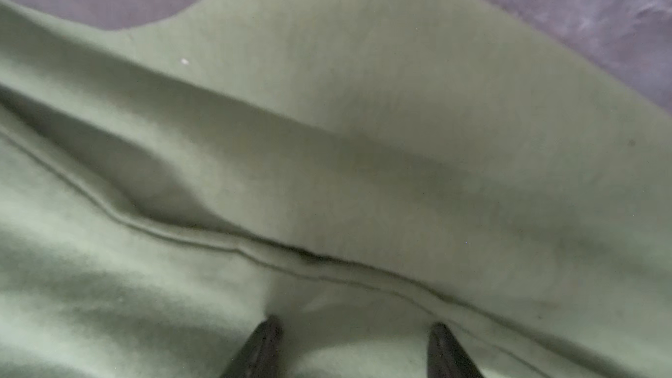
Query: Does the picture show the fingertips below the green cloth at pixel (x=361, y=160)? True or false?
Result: True.
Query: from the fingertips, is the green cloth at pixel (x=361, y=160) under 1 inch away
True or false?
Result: False.
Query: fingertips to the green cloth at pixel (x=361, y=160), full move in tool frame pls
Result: 0.003 m right, then 0.044 m up, then 0.018 m forward.
